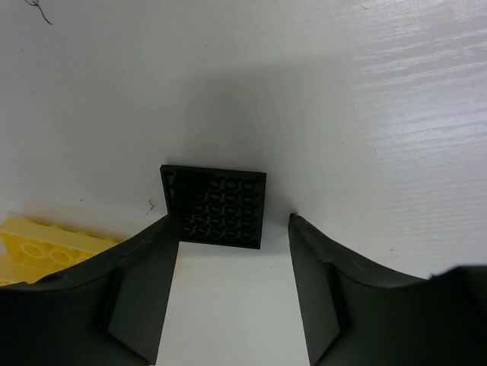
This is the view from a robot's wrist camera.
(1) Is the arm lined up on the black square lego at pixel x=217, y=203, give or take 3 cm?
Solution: yes
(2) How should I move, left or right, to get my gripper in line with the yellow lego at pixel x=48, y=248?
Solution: left
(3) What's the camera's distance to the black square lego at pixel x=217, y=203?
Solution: 14.3 cm
